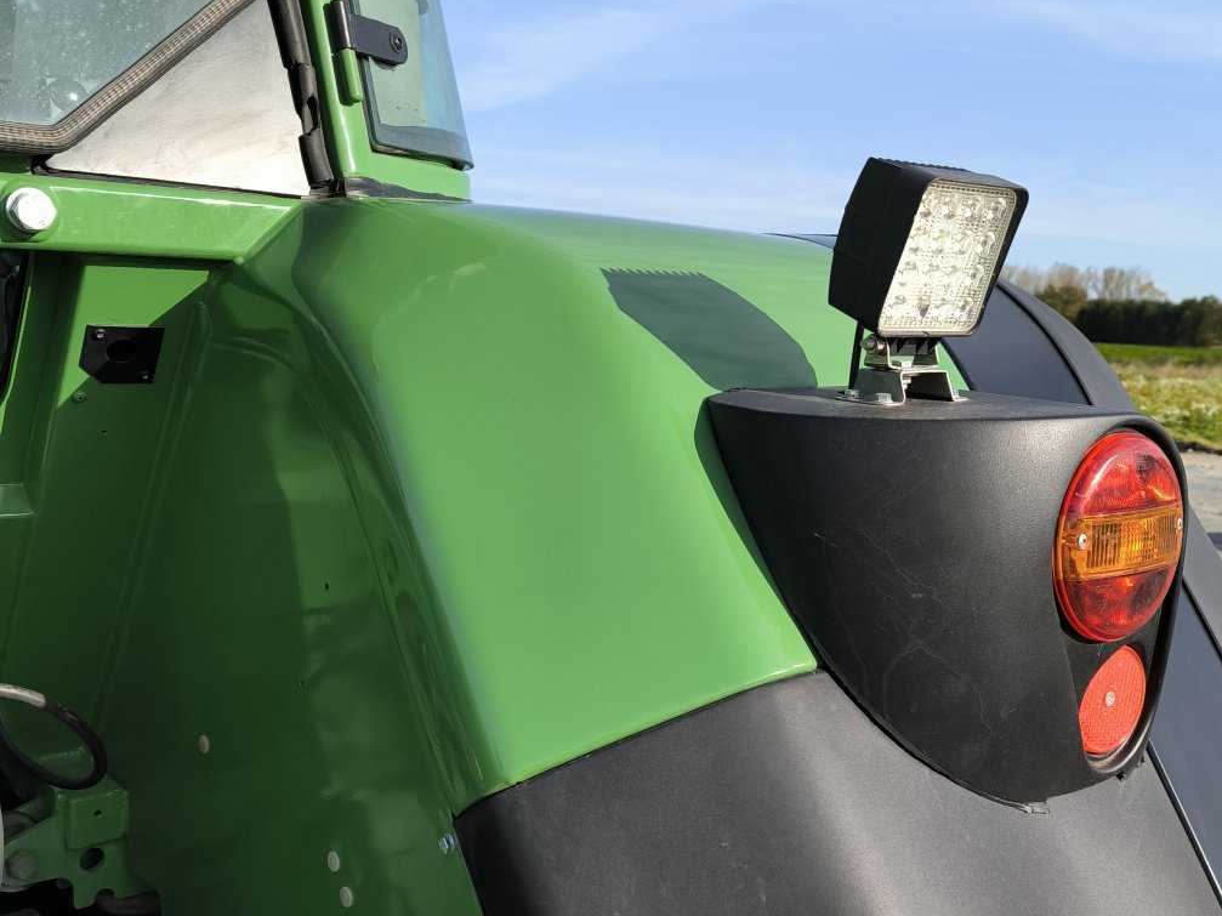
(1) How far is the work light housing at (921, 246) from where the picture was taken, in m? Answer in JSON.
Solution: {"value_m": 1.209}
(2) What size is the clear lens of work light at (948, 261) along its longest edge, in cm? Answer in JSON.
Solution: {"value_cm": 10.3}
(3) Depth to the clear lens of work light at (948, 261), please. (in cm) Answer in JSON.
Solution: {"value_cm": 122.8}
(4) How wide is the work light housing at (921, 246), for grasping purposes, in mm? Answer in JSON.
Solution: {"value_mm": 119}
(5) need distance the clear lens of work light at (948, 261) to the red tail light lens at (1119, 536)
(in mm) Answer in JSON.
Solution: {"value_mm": 203}
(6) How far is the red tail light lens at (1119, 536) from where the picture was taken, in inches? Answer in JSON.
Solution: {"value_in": 47.2}
